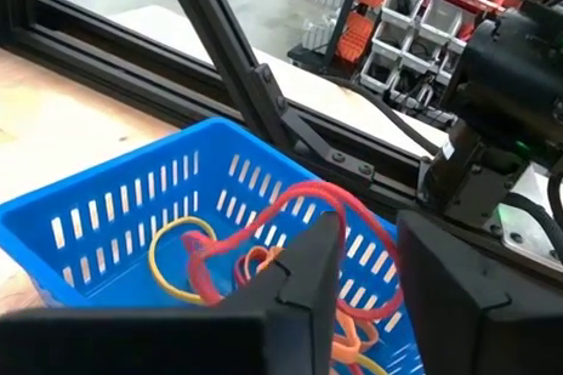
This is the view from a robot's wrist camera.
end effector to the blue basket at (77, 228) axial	1.2 in
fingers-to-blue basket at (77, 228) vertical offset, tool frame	down 0.8 in
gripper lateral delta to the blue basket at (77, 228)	left 4.1 in
